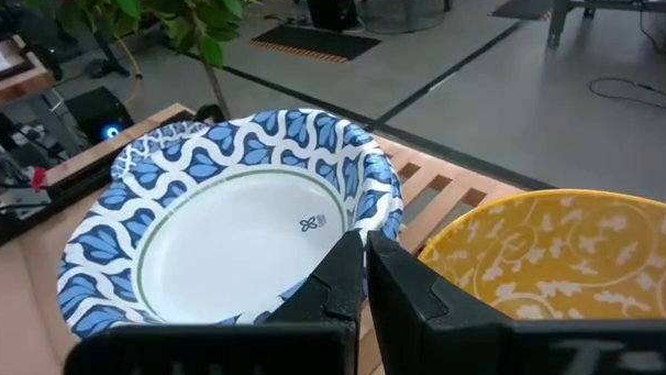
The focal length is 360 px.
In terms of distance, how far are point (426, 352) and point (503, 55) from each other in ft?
9.97

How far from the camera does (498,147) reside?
1874 millimetres

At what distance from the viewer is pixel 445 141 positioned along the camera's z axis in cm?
200.6

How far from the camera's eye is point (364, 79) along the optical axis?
2.78 m

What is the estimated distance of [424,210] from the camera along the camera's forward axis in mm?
256

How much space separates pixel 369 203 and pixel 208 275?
10.9 cm

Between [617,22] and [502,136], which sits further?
[617,22]

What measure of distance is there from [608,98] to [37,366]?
2578mm

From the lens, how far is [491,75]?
2.45m

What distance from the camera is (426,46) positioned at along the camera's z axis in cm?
301.2

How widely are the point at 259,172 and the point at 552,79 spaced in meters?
2.56

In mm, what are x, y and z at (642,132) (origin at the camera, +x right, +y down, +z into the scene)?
(1532, -271, 1734)

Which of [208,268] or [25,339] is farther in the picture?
[25,339]

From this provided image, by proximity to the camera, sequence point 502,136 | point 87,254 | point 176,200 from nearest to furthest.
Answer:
point 87,254 → point 176,200 → point 502,136

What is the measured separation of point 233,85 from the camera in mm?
3241

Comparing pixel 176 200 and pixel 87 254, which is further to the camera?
pixel 176 200

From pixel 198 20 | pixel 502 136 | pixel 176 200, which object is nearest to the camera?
pixel 176 200

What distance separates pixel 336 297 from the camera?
65mm

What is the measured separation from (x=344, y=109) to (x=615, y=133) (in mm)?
1554

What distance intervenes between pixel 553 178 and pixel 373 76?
5.232 feet

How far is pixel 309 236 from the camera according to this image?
22.3 centimetres

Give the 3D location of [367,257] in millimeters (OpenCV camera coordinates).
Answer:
(9, 19, 94)

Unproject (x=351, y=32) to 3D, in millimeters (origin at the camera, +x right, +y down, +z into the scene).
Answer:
(186, -1570, 3619)
